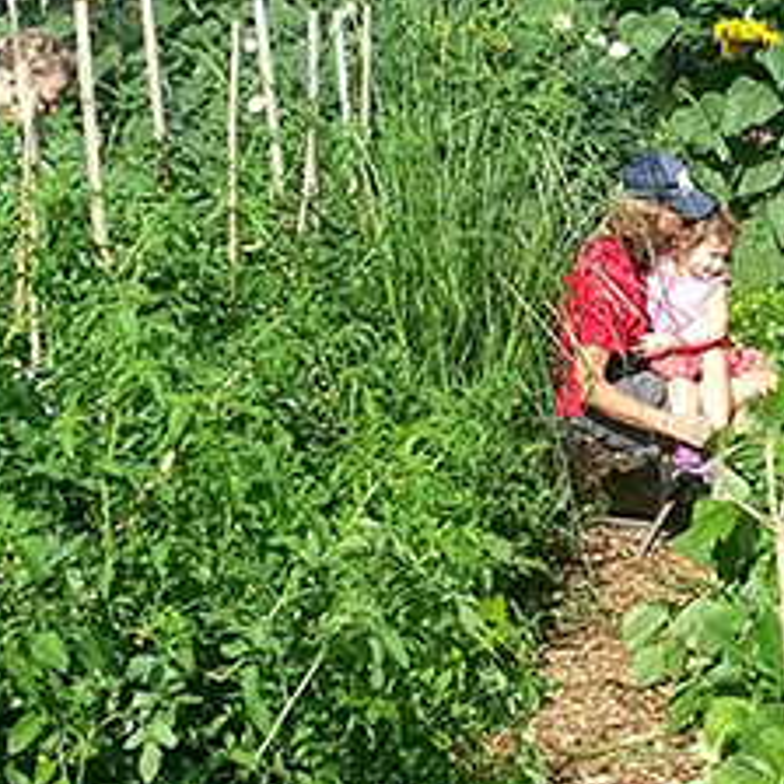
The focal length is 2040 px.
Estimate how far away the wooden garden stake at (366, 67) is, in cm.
532.4
